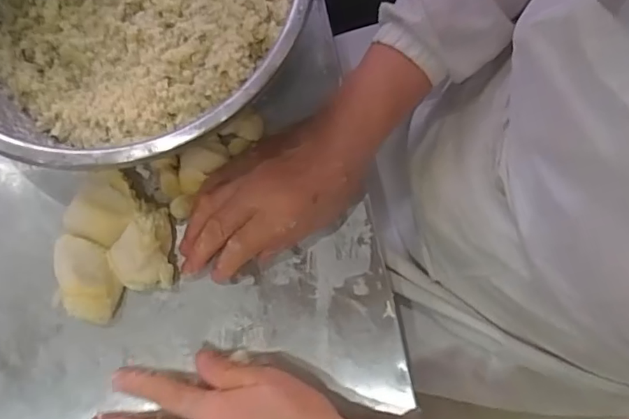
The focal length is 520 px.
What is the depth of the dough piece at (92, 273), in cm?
39.3
